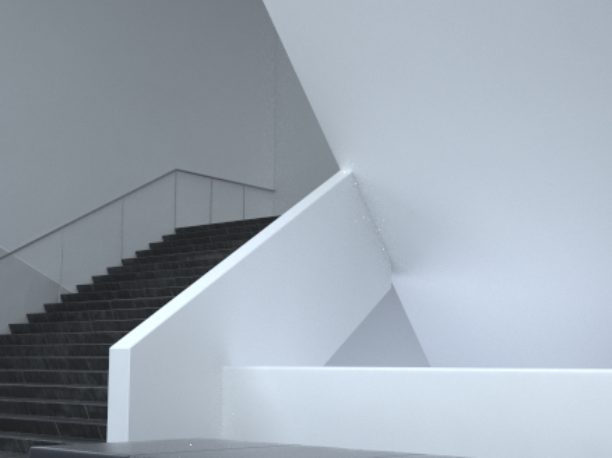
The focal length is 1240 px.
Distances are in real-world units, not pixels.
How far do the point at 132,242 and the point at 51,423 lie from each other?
868 centimetres

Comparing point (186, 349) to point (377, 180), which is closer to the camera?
point (186, 349)

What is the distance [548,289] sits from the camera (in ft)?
52.1

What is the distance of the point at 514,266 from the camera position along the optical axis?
52.3 feet

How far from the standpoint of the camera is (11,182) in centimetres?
1950

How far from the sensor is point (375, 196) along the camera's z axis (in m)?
17.0

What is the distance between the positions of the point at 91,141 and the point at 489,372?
12.2m

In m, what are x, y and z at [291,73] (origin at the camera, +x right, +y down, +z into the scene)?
(-0.30, -3.26, 25.89)

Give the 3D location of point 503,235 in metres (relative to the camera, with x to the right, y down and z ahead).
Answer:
(2.49, 0.08, 15.51)

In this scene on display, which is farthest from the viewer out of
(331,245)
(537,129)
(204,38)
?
(204,38)

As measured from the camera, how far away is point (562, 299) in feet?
51.9

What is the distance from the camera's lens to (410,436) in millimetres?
11067

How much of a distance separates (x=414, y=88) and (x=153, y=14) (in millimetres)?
9730

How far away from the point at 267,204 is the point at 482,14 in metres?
13.8

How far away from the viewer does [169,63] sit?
2311 centimetres

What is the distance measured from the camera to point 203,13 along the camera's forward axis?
24.1 m

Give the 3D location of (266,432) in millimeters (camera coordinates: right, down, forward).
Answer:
(-396, 2035, 12501)

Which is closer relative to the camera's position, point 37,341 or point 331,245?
point 331,245

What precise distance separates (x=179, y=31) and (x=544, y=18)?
1269 centimetres

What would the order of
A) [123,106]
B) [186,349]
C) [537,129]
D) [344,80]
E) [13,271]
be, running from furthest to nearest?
[123,106] → [13,271] → [344,80] → [537,129] → [186,349]

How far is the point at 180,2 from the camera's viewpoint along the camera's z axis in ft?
77.1

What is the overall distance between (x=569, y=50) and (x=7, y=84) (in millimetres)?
10516

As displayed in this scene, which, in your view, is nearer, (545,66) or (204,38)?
(545,66)
